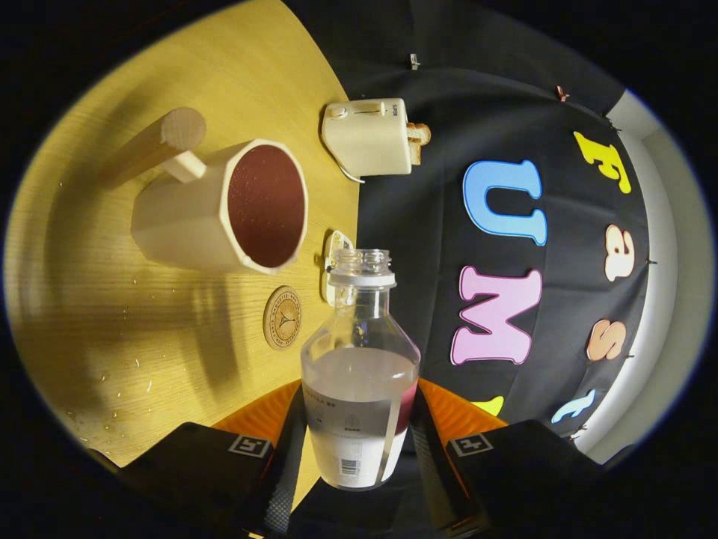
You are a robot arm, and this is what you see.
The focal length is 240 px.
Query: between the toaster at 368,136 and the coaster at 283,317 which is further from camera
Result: the toaster
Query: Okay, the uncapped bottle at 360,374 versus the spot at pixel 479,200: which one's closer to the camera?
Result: the uncapped bottle at 360,374
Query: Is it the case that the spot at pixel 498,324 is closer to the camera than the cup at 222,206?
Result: no
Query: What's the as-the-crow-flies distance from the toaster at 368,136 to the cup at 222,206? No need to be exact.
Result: around 371 mm
